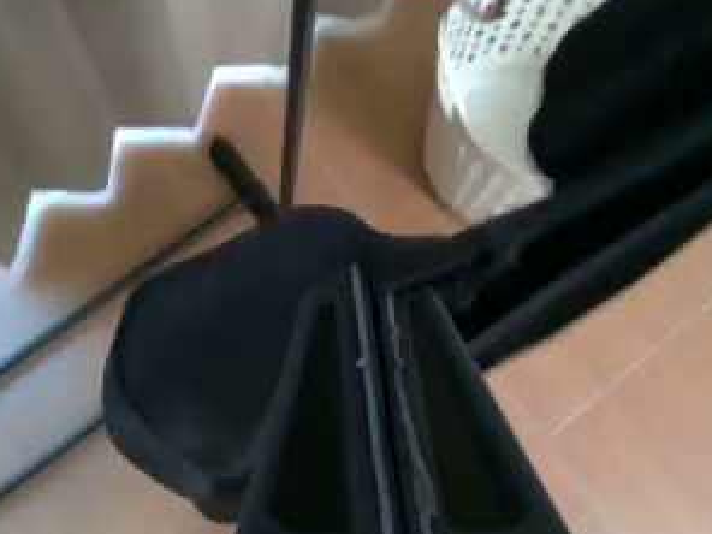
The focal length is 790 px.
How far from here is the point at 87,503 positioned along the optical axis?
1201mm

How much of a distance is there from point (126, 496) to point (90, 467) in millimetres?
75

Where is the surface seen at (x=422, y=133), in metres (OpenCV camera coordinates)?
(0.116, -0.241, 1.462)

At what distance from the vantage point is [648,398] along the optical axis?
4.418ft

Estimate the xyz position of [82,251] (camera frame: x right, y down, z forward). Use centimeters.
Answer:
(-47.2, -2.7, 133.1)

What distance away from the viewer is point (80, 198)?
1362mm

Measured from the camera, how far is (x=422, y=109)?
1479 mm

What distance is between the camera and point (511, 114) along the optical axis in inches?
57.57

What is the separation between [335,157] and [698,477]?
0.827m

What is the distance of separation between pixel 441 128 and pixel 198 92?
42.7cm

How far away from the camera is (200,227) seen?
1.345 metres

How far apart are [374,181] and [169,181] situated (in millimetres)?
363

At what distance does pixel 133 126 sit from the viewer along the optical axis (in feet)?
4.471

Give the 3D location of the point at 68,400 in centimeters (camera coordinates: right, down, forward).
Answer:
(-47.3, 21.8, 124.6)

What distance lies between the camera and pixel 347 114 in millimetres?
1461

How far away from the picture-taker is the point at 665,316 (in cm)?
139.7

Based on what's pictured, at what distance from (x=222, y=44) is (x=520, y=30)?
1.665 feet

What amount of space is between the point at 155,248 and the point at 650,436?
0.899 meters
